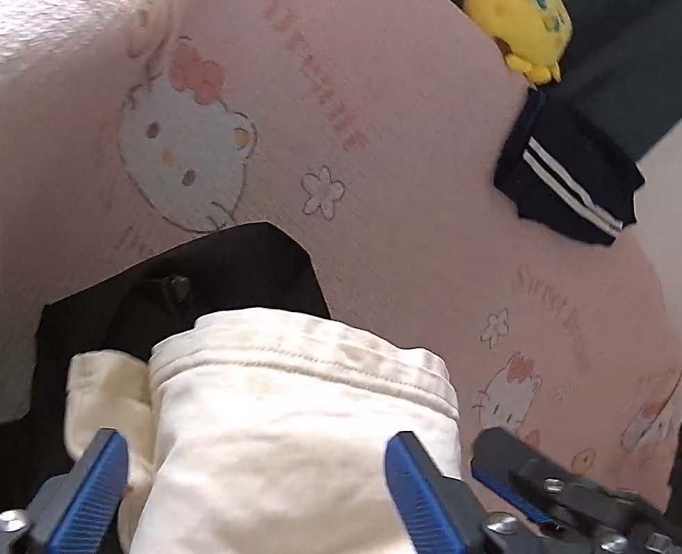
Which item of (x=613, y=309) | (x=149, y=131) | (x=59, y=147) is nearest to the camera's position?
(x=59, y=147)

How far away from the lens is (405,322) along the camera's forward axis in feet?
1.60

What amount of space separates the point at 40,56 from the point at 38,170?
7.2 cm

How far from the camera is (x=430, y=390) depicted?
7.33 inches

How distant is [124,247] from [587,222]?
21.02 inches

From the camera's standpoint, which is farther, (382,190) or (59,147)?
(382,190)

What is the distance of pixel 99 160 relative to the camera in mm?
275

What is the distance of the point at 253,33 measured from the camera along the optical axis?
1.100 feet

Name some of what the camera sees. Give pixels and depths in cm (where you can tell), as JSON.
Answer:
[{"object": "navy striped garment", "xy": [567, 179], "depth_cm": 46.1}, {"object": "black garment", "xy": [233, 263]}, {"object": "yellow plush toy", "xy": [518, 9], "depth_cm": 39.0}, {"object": "folded cream garment", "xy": [282, 506]}]

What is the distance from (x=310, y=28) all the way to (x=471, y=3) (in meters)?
0.20

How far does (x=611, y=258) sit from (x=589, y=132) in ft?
0.69

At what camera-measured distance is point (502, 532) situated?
0.235 feet

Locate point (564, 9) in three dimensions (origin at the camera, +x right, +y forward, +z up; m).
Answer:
(0.306, 0.419, 0.344)

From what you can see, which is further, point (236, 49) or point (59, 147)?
point (236, 49)

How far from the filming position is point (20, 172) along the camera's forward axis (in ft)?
0.56

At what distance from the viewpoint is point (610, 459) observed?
31.02 inches

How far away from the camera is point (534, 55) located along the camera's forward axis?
417mm

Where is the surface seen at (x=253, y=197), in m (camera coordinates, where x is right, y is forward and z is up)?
(-0.080, 0.393, 0.076)
